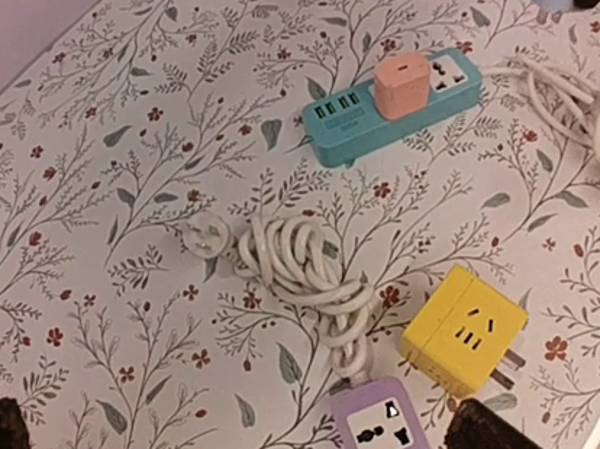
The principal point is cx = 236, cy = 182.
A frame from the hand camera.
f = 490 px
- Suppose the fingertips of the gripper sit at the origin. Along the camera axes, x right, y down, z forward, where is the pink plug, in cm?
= (12.4, -13.2, 25.5)
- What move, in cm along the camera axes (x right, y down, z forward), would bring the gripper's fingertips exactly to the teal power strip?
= (8.7, -9.8, 29.6)
